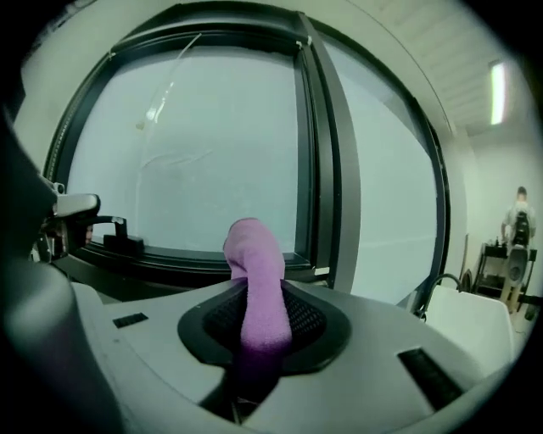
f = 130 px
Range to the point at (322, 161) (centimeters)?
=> 24.1 cm.
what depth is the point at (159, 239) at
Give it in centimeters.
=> Close to 23.6 cm.
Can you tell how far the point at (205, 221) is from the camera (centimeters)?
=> I'd estimate 26.4 cm.
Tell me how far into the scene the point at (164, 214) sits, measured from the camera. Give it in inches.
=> Its depth is about 9.5 in.
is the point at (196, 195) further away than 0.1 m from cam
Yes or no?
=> yes
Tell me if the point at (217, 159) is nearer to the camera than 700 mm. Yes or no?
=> yes
